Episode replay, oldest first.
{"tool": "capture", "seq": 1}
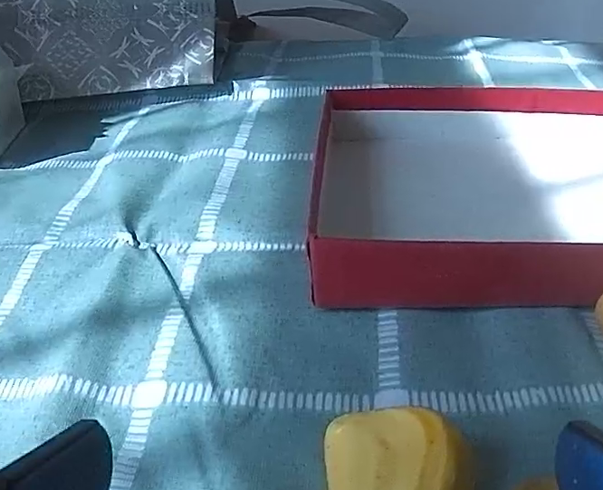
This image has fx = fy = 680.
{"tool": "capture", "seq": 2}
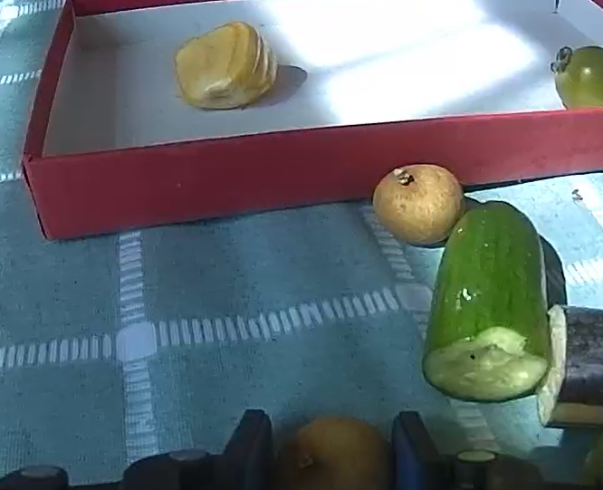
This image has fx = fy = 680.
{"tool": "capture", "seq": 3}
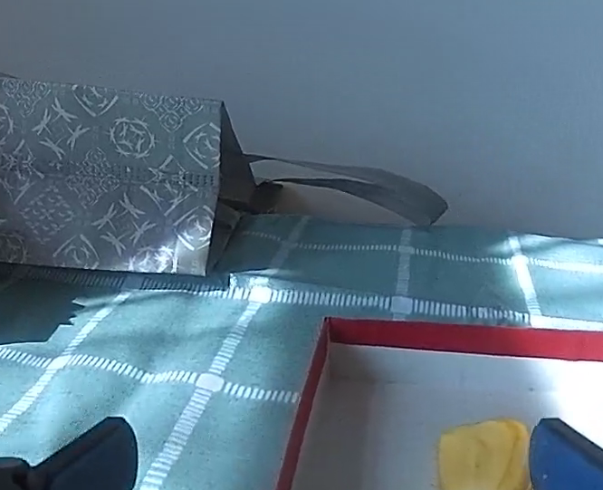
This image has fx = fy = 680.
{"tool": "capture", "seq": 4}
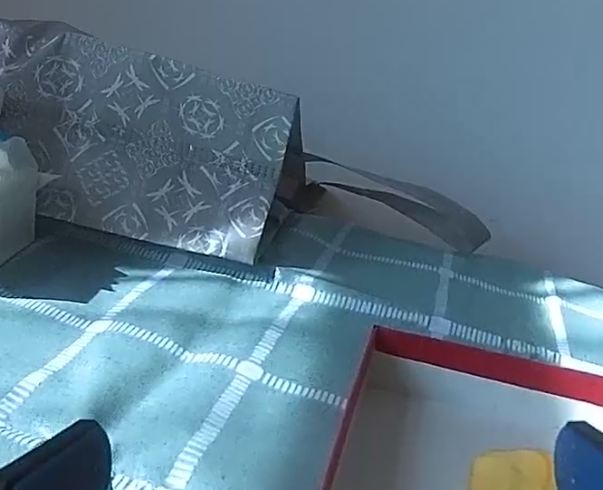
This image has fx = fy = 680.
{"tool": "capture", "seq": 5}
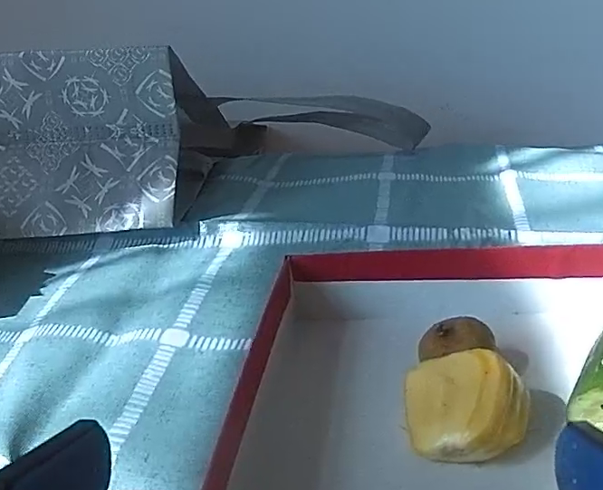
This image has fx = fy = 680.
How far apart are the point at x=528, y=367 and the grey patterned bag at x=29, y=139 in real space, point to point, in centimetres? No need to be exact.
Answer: 35 centimetres
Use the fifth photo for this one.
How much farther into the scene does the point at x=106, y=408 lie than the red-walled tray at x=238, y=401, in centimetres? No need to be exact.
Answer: 5 centimetres
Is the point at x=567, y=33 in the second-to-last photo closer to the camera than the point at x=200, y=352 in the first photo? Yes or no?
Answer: no
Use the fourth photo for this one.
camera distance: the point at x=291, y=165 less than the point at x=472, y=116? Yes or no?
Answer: yes
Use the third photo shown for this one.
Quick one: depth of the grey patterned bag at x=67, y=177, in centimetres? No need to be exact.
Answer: 45 centimetres
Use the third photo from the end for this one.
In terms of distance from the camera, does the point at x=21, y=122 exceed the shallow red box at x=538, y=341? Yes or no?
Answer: yes
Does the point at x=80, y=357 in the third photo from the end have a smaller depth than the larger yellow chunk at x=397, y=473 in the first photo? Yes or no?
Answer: no
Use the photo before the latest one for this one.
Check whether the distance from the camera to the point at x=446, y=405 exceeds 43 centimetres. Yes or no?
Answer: no
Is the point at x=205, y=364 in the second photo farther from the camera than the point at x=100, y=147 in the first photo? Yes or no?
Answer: no
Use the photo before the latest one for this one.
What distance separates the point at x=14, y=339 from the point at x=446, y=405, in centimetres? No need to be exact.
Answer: 22 centimetres
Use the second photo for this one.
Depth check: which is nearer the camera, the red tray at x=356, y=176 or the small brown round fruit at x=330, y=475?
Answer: the small brown round fruit
